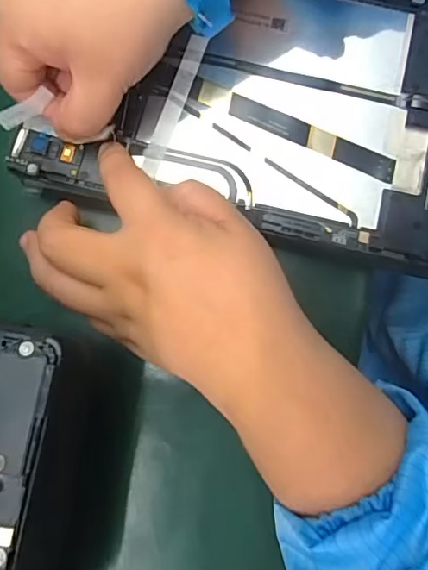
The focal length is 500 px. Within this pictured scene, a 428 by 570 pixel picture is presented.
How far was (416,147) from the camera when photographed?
0.256 m

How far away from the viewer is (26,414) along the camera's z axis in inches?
6.77

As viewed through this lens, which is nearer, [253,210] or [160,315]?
[160,315]

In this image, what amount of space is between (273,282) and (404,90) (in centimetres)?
13.6

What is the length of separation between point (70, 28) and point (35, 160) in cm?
7.9

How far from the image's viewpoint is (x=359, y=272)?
27.9 centimetres

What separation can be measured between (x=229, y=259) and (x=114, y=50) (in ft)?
0.340

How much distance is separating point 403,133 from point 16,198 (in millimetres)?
213

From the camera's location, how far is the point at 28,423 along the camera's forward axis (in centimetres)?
17.1

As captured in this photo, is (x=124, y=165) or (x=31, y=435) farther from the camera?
(x=124, y=165)

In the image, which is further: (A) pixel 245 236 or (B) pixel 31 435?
(A) pixel 245 236

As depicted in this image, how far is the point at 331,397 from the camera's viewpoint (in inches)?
8.33

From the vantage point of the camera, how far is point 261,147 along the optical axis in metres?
0.260

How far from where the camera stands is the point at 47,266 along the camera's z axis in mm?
234

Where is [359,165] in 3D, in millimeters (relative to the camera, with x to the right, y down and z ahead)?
(77, -63, 257)

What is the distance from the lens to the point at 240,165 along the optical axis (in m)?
0.259

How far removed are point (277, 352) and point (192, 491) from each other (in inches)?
4.11

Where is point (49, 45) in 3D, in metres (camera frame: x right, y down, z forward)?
(-0.070, -0.102, 0.209)

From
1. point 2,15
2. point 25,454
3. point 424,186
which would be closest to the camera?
point 25,454

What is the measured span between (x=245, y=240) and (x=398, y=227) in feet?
0.277

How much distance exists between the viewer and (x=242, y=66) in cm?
26.5

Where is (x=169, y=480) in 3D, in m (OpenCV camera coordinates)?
(-0.022, 0.098, 0.271)

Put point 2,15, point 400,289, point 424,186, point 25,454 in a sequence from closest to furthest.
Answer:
point 25,454, point 2,15, point 424,186, point 400,289
